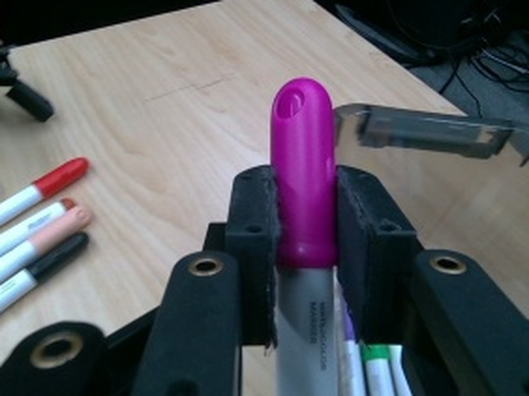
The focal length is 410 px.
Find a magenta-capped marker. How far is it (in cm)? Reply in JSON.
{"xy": [301, 115], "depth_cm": 11.2}
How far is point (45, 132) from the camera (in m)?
0.384
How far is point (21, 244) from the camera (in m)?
0.291
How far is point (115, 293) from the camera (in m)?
0.291
